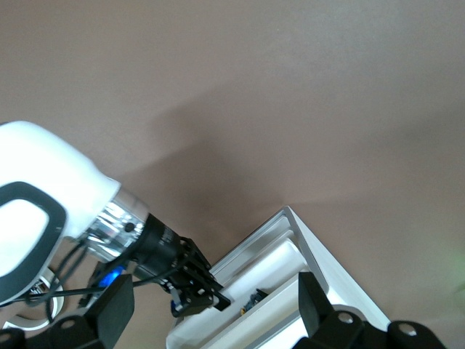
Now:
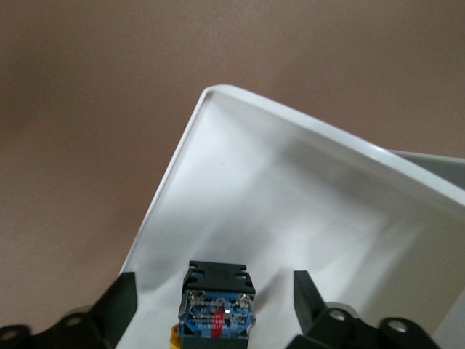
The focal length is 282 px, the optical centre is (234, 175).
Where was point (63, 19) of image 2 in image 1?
[194, 106]
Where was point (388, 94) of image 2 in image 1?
[343, 197]
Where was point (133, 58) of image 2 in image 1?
[219, 134]
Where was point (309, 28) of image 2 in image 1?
[312, 150]
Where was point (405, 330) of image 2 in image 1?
on the gripper
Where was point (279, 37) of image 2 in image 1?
[294, 149]
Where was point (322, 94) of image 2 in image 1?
[306, 185]
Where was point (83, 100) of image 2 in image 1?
[187, 144]
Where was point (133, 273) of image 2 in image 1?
on the gripper
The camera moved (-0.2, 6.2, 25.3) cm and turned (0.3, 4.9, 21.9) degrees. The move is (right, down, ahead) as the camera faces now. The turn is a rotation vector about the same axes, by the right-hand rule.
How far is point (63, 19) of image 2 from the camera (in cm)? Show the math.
Match in image 1: (194, 106)
Lens distortion: small
Corrected for the turn = (194, 106) rotated by (-0.3, -4.9, -21.9) degrees = (146, 131)
Shift in y = 131 - 19 = 112 px
Pixels from centre = 131 - 175 = -44 px
Depth = (focal length * move down - pixels from centre * move ahead) / shift = (282 * 6.2 - (-44) * 25.3) / 112 = (1748.4 - (-1113.2)) / 112 = 2861.6 / 112 = 25.6 cm
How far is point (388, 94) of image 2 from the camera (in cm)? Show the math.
Match in image 1: (343, 197)
Lens distortion: small
Corrected for the turn = (343, 197) rotated by (-0.3, -4.9, -21.9) degrees = (317, 161)
Shift in x = 317 - 388 = -71 px
Pixels from centre = 317 - 234 = 83 px
Depth = (focal length * move right - pixels from centre * move ahead) / shift = (282 * (-0.2) - 83 * 25.3) / (-71) = (-56.4 - 2099.9) / (-71) = -2156.3 / (-71) = 30.4 cm
